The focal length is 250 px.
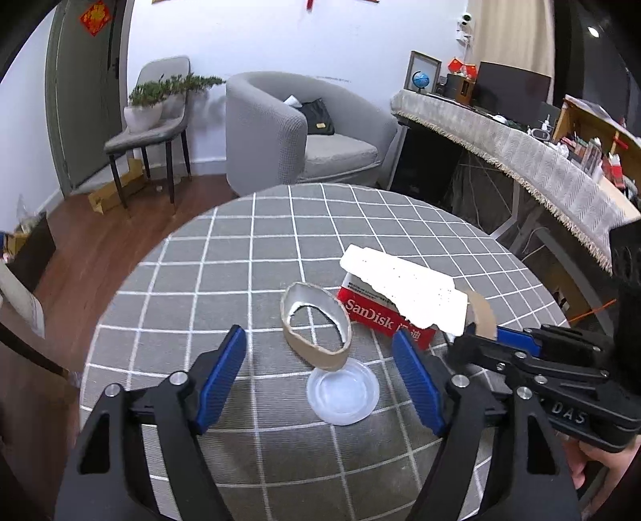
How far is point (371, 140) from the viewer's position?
3.533 feet

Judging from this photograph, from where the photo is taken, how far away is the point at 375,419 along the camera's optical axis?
119mm

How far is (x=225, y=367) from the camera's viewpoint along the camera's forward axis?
3.47 inches

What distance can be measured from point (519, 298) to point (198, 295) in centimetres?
31.8

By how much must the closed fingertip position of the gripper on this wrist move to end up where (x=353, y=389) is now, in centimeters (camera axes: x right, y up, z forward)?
(2.0, -3.8, 0.1)

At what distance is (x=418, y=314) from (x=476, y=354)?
55 mm

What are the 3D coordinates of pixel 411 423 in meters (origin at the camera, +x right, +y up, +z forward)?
(0.055, -0.094, 0.117)

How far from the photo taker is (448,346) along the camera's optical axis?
0.488 ft

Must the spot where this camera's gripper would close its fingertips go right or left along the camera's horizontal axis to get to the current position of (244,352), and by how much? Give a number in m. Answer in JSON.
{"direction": "left", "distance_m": 0.036}

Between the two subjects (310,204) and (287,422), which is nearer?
(287,422)

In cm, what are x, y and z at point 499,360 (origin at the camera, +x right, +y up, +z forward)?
(10.0, -5.3, 10.2)

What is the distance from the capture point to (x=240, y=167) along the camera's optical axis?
94.1 centimetres

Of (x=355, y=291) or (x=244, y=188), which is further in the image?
(x=244, y=188)

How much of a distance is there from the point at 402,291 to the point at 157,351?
15.2 cm

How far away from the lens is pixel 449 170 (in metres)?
1.42

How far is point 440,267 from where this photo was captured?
0.23m

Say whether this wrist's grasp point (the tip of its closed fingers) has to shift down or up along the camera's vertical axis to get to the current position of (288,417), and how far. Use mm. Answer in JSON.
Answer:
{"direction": "down", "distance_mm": 48}

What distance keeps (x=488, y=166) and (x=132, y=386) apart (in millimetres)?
1681

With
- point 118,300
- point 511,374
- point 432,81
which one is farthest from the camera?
point 432,81

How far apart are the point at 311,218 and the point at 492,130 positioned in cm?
94.1

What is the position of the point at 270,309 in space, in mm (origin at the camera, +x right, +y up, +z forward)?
(-33, -30, 166)

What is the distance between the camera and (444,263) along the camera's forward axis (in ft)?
0.76

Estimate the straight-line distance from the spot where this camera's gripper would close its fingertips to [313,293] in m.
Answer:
0.04

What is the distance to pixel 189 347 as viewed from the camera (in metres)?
0.13

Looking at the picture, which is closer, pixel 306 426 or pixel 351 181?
pixel 306 426

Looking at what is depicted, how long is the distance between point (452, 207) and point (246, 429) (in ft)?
5.78

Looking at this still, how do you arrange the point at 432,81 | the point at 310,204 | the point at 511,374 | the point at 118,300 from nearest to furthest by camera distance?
1. the point at 511,374
2. the point at 118,300
3. the point at 310,204
4. the point at 432,81
